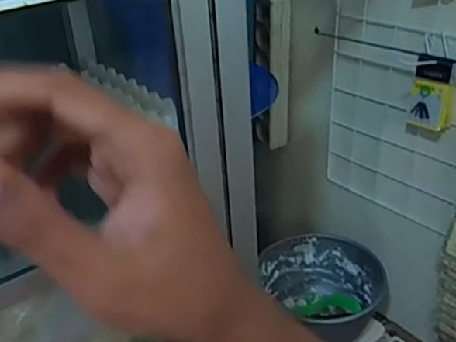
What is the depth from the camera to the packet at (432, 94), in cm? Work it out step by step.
Edge pixels: (437, 57), (429, 132)
Actual size parallel to the image plane ≈ 10.1 cm
Size in the image = √((437 − 429)² + (132 − 57)²) = 75 px
Focal length ≈ 530 px
Depth = focal length × actual size ÷ size in the image = 530 × 10.1 ÷ 75 = 71.4 cm
